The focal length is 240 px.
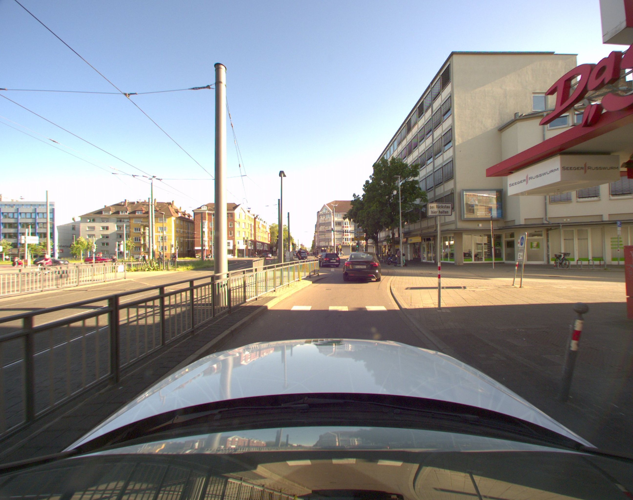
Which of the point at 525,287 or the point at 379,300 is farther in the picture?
the point at 525,287

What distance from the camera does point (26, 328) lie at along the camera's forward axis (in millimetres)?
4699

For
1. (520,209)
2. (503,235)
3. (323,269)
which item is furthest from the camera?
(503,235)

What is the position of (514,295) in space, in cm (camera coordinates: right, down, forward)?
(617, 146, 754)

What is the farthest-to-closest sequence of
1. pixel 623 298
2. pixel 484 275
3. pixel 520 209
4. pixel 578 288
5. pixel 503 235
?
pixel 503 235, pixel 520 209, pixel 484 275, pixel 578 288, pixel 623 298

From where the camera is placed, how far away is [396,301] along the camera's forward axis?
7.01 m

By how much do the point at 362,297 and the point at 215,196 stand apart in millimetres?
5279

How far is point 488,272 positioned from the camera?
53.0 ft

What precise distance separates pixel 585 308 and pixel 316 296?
678cm

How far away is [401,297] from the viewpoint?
7.67m

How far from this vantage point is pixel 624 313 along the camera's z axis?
484 centimetres

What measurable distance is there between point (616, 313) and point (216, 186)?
9.75 metres

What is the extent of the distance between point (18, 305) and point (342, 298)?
31.8ft

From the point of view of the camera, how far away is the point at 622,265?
4.82 metres

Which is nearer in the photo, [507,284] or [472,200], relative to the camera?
[507,284]

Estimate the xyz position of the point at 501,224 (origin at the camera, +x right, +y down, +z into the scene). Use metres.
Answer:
(16.76, -2.22, 22.04)

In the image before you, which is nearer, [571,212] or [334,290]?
[334,290]

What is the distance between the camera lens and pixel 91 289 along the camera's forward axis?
31.9ft

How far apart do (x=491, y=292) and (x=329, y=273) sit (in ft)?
29.5

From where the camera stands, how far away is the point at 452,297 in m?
7.36

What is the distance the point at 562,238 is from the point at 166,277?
29692mm

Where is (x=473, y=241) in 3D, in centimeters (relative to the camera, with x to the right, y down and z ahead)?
(1414, -67, 2198)

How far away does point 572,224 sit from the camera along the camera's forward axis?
17.8m
